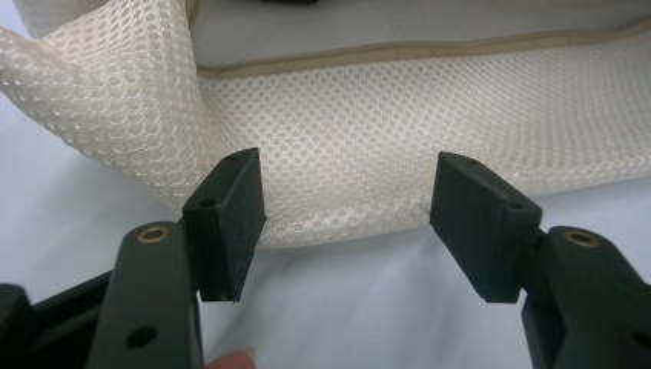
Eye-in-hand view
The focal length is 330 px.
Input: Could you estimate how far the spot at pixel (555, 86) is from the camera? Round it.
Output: 17 centimeters
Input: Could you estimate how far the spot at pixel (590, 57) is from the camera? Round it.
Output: 18 centimeters
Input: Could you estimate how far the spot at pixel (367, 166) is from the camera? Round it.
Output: 13 centimeters
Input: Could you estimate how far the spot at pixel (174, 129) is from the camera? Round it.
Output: 10 centimeters
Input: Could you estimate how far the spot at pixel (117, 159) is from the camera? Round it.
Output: 9 centimeters
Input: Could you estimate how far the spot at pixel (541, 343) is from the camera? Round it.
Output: 6 centimeters
